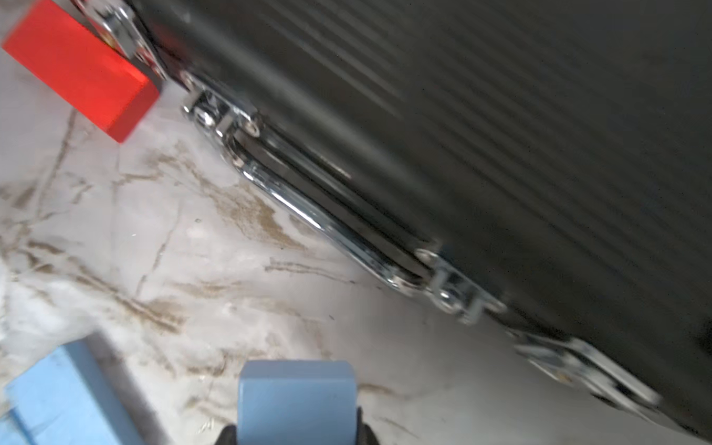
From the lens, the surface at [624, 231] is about 0.116 meters away.
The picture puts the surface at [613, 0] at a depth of 0.126 meters.
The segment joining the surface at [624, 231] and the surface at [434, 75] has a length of 0.069 meters.
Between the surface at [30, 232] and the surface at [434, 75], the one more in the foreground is the surface at [434, 75].
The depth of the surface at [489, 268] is 0.114 meters.
